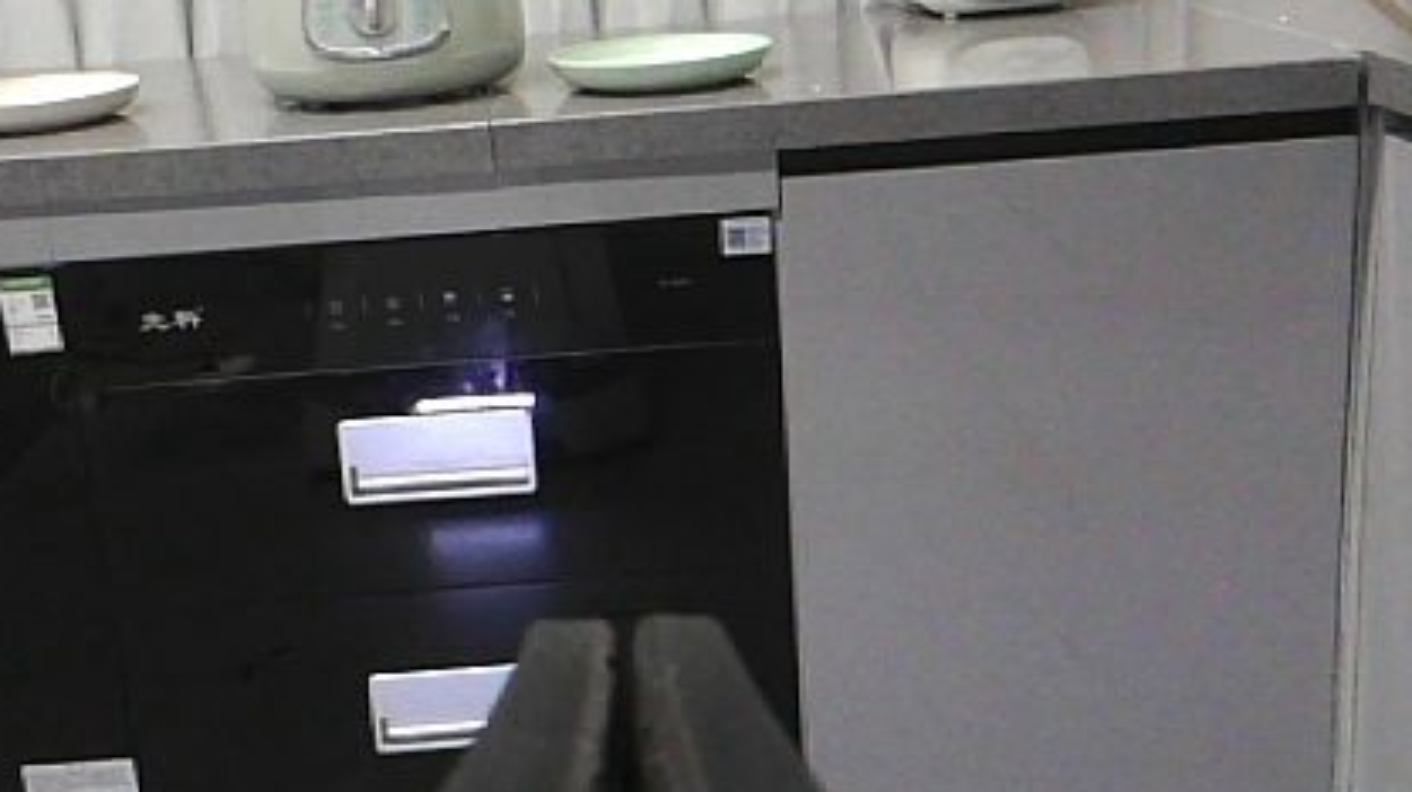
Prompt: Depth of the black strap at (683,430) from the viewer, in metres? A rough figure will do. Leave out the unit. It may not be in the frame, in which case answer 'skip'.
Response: skip

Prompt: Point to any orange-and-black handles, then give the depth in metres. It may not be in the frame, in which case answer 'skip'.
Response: skip

